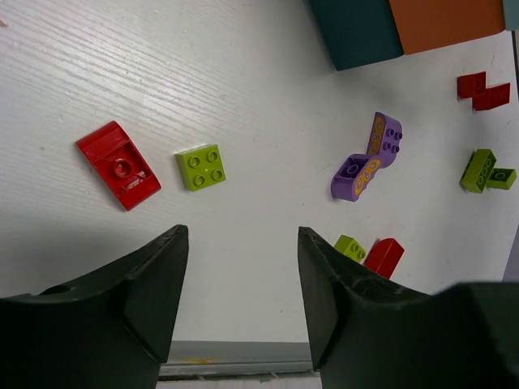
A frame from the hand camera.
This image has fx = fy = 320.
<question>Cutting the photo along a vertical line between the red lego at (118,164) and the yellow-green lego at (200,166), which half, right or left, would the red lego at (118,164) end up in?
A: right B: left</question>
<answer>B</answer>
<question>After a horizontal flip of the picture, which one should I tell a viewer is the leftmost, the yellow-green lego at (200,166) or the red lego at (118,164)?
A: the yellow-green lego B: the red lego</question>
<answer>A</answer>
